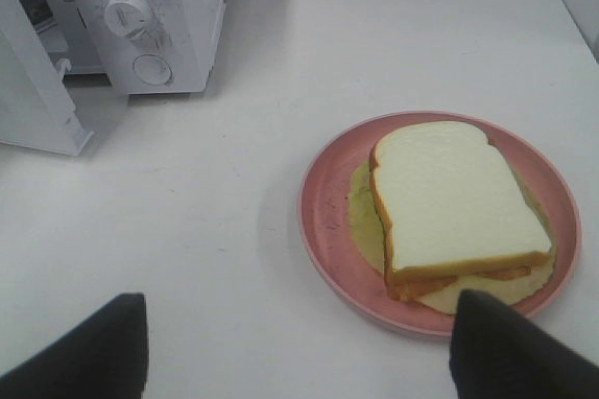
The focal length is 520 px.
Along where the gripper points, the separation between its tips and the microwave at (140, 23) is thirty-seven centimetres.
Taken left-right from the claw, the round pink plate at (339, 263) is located three centimetres to the right.
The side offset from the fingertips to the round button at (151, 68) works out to thirteen centimetres to the left.
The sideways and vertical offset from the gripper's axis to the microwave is thirteen centimetres to the left and five centimetres up.
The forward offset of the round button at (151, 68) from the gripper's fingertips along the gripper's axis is forty-one centimetres.
